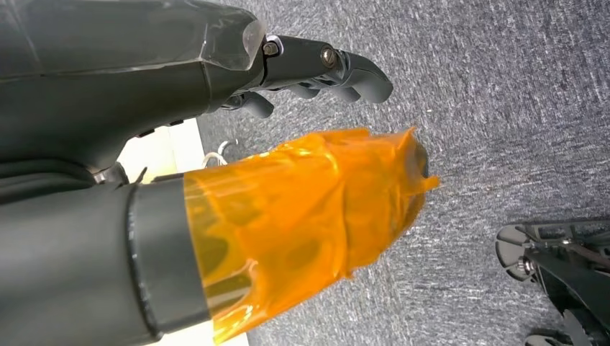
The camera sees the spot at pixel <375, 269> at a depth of 73 cm.
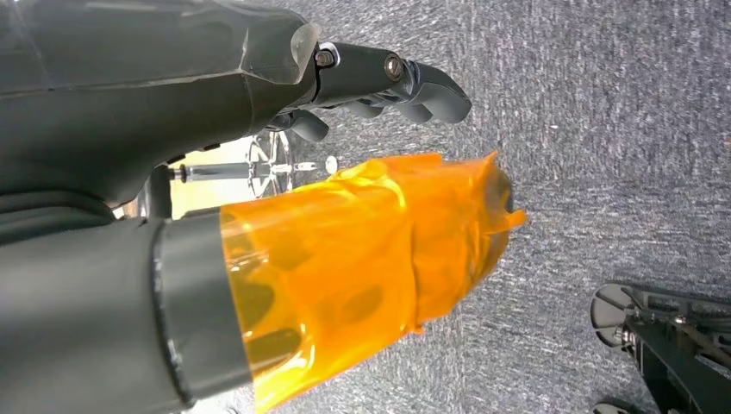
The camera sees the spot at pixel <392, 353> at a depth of 88 cm.
